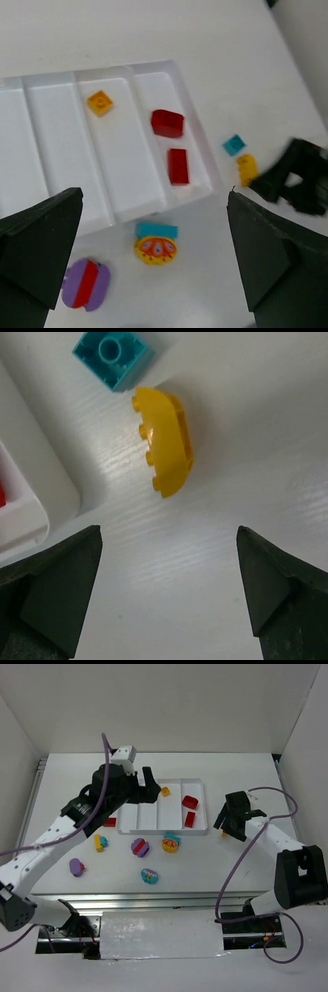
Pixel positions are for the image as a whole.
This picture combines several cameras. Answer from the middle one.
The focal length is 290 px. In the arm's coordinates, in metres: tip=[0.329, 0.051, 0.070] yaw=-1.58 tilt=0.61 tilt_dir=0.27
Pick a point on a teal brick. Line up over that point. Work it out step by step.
Teal brick: at (113, 354)
Where the gripper would land: (186, 502)
Offset right in the picture ~ -0.040 m
Offset up in the picture ~ 0.093 m
Picture right, in the arm's axes = (cos(yaw), sin(yaw)) = (cos(-1.58), sin(-1.58)) = (-0.009, -1.000)
Picture up, in the arm's axes = (-sin(yaw), cos(yaw)) = (1.000, -0.009)
Move = offset right * picture right + offset up * picture up = -0.040 * (-0.009, -1.000) + 0.093 * (1.000, -0.009) = (0.093, 0.039) m
Target = tip + move = (0.329, 0.051) + (0.093, 0.039) = (0.422, 0.090) m
Distance to move = sqrt(0.093**2 + 0.039**2) = 0.101 m
Lined up before moving (within 0.02 m)? 0.101 >= 0.02, so no
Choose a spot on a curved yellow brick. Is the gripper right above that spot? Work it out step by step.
Curved yellow brick: at (167, 440)
Where the gripper would land: (186, 502)
Offset right in the picture ~ -0.005 m
Offset up in the picture ~ 0.046 m
Picture right, in the arm's axes = (cos(yaw), sin(yaw)) = (cos(-1.58), sin(-1.58)) = (-0.009, -1.000)
Picture up, in the arm's axes = (-sin(yaw), cos(yaw)) = (1.000, -0.009)
Move = offset right * picture right + offset up * picture up = -0.005 * (-0.009, -1.000) + 0.046 * (1.000, -0.009) = (0.046, 0.005) m
Target = tip + move = (0.329, 0.051) + (0.046, 0.005) = (0.375, 0.056) m
Distance to move = sqrt(0.046**2 + 0.005**2) = 0.046 m
Lined up (within 0.02 m)? 0.046 >= 0.02, so no
